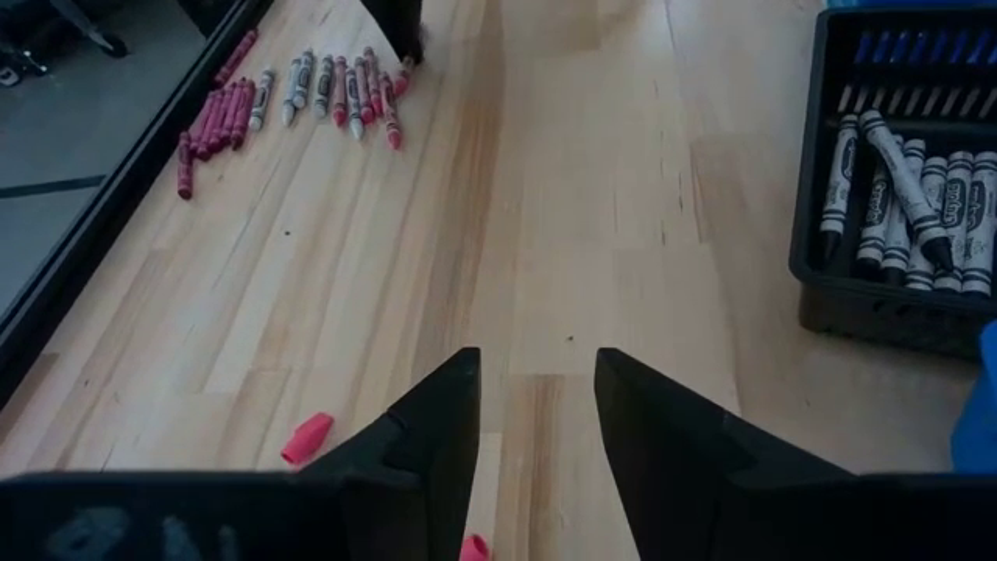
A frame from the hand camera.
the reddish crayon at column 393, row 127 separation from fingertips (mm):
280
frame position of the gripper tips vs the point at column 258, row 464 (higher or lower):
higher
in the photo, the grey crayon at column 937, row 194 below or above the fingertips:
above
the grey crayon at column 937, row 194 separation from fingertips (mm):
210
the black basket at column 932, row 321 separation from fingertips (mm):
138
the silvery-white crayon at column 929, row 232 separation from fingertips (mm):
182
